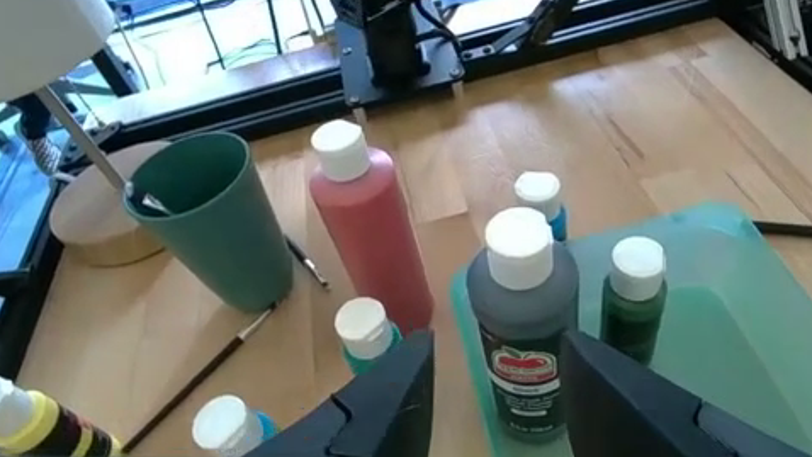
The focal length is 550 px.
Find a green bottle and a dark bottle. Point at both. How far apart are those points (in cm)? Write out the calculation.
Green bottle: at (634, 294), depth ≈ 28.6 cm
Dark bottle: at (524, 330), depth ≈ 23.4 cm
Gap across the image ≈ 6.6 cm
Depth gap = 28.6 - 23.4 = 5.2 cm
Distance = √(gap across the image² + depth gap²) = √(6.6² + 5.2²) = 8.4 cm
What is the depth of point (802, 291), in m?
0.358
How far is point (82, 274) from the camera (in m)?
0.496
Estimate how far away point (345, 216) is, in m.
0.301
